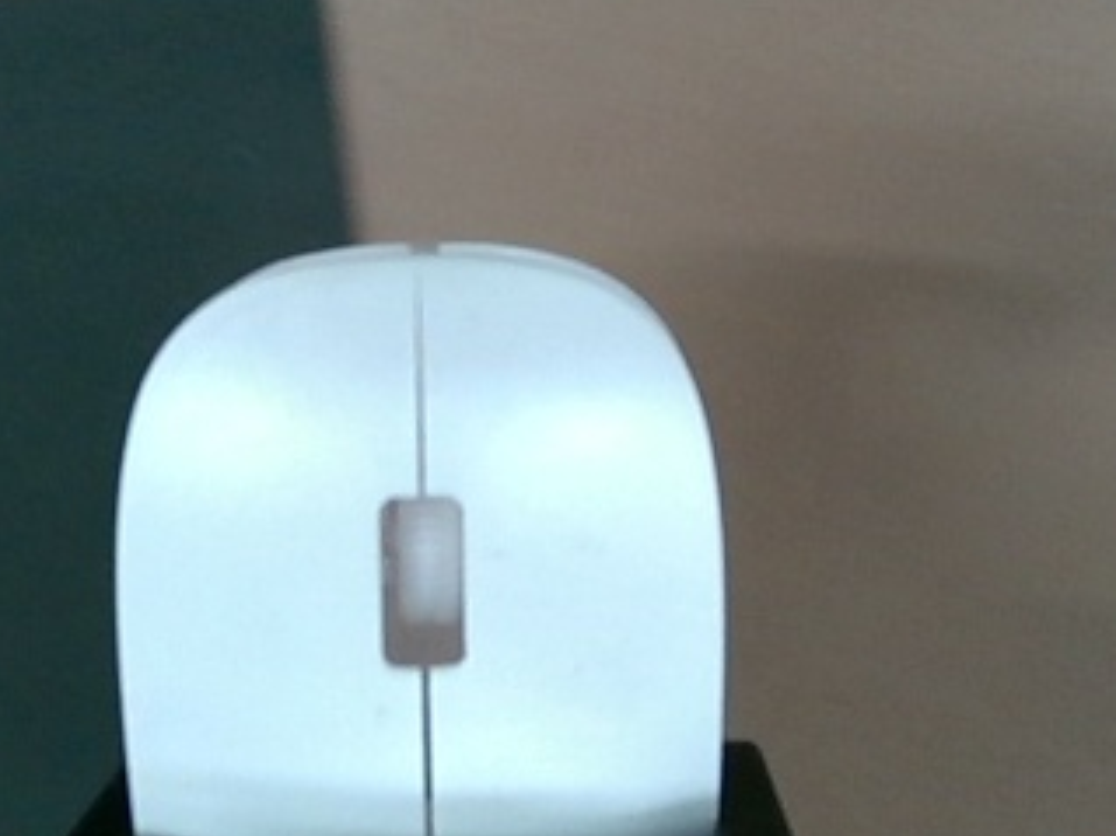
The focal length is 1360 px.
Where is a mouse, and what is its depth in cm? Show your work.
Location: (421, 578)
Edges: (120, 703), (722, 703)
Span in pixels = 722 - 120 = 602 px
Real span ≈ 5.7 cm
Distance = focal length * real span / span in pixels = 1360 * 5.7 / 602 = 12.9 cm
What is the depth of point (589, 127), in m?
0.220
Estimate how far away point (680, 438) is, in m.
0.129
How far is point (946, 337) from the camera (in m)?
0.219
